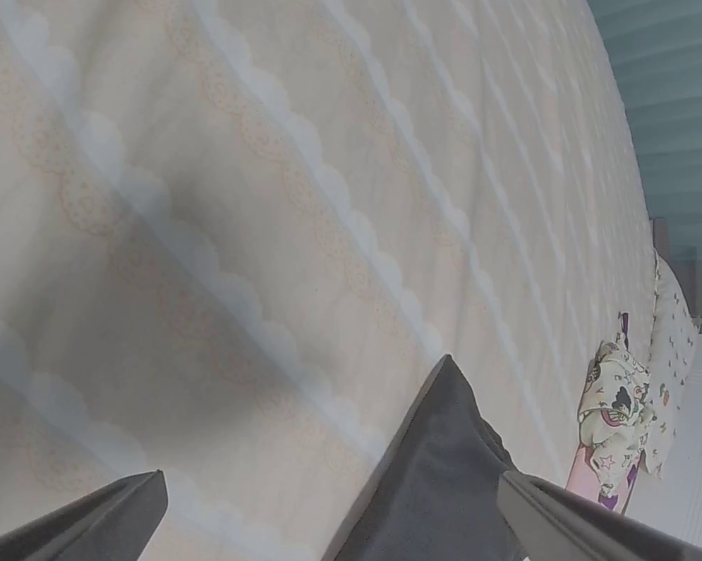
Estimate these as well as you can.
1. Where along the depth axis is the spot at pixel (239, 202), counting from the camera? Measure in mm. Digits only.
150
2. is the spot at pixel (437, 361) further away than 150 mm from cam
yes
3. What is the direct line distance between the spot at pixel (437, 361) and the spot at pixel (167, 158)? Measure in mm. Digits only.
197
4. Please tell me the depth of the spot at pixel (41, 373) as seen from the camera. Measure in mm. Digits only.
97
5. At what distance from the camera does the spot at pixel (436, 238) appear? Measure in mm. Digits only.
240
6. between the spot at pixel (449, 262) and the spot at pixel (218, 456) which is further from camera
spot at pixel (449, 262)
